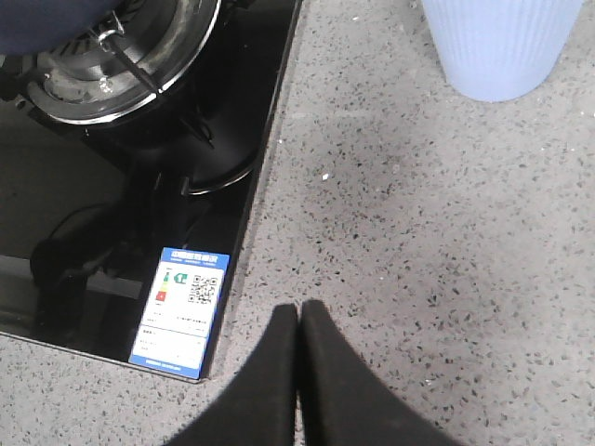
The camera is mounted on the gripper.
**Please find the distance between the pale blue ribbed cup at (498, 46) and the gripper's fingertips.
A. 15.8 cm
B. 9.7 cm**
A

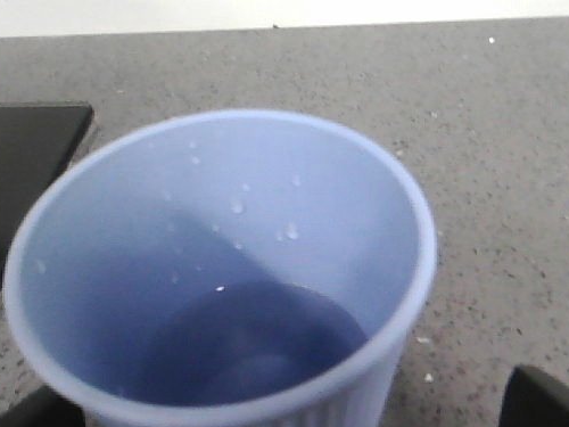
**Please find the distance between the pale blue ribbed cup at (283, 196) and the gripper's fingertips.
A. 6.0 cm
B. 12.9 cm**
A

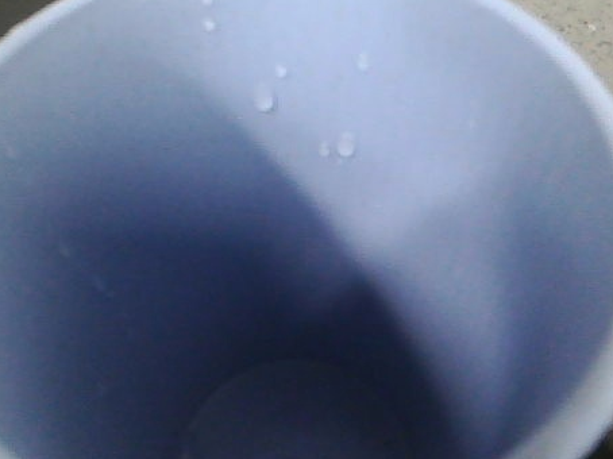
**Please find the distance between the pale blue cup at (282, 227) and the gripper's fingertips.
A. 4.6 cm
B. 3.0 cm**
B

